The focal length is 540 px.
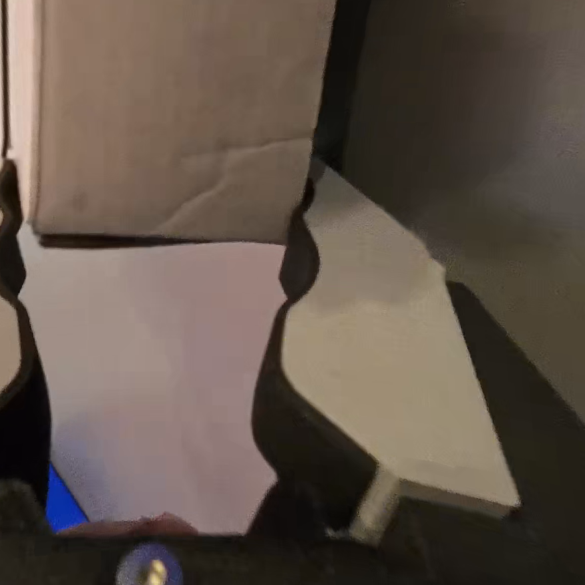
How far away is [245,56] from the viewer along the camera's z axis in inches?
3.45

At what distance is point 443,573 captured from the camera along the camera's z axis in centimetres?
6.3

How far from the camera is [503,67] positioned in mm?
111

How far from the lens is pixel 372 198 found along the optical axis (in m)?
0.136

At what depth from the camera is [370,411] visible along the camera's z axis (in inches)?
2.99

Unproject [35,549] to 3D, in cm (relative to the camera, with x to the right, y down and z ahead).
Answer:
(-2.5, 2.4, 5.1)

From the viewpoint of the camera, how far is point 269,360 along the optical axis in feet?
0.258

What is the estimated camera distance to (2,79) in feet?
0.899

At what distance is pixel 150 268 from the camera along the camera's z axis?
20.8 centimetres

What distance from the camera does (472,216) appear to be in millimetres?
123
